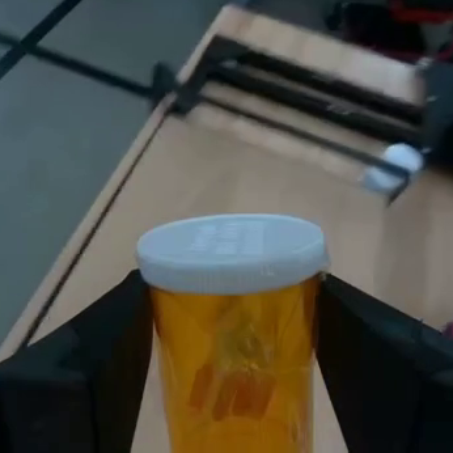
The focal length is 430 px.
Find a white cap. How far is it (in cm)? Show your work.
Pixel: (231, 254)
Edges: (136, 254), (326, 254)
Apparent size = 326 - 136 = 190 px
Physical size ~ 4.4 cm
Distance = focal length * physical size / apparent size = 430 * 4.4 / 190 = 10.0 cm
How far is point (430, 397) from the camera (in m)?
0.060
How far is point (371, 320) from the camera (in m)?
0.077
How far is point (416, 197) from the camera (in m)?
0.534
